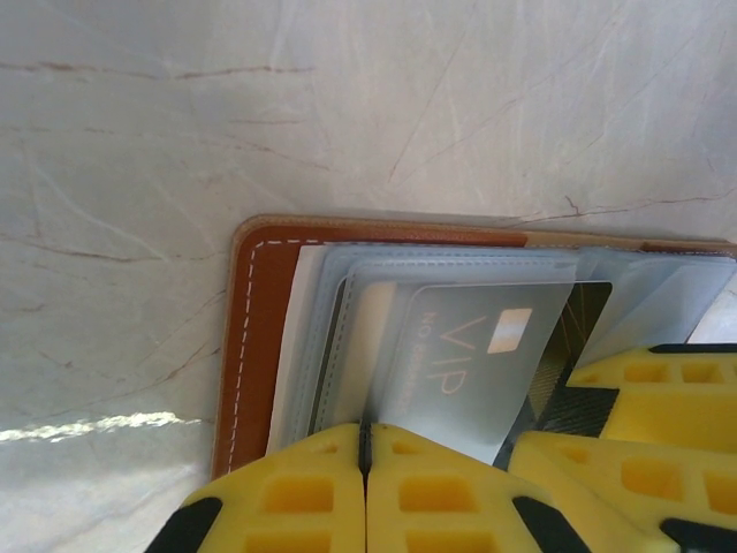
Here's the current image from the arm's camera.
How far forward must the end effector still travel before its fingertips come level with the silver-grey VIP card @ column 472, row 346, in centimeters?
1.4 cm.

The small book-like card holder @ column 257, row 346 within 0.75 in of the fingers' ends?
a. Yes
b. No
b

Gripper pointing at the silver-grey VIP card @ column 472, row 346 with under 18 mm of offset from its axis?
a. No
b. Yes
a

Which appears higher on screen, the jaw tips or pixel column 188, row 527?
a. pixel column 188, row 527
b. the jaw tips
b

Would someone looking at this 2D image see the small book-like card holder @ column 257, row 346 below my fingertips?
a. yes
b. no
b

